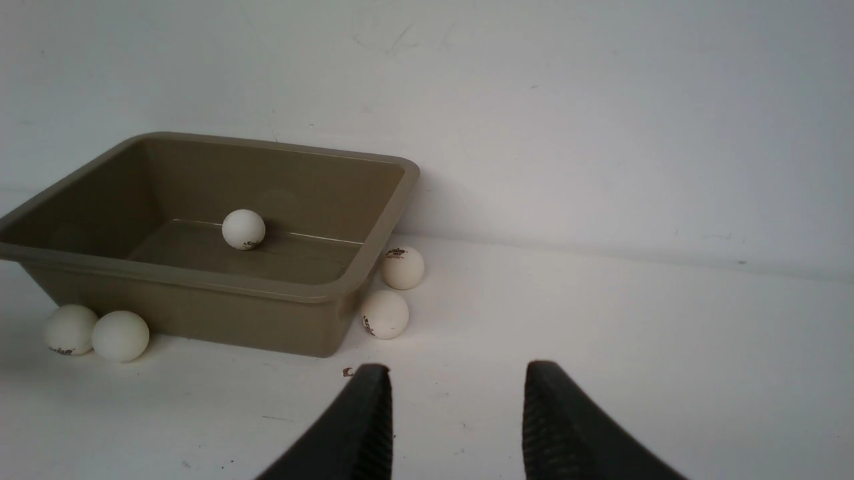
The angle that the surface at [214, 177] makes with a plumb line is 0°.
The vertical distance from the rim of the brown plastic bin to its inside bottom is 9.7 cm.
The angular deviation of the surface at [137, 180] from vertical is 5°.
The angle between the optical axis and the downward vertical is 58°.
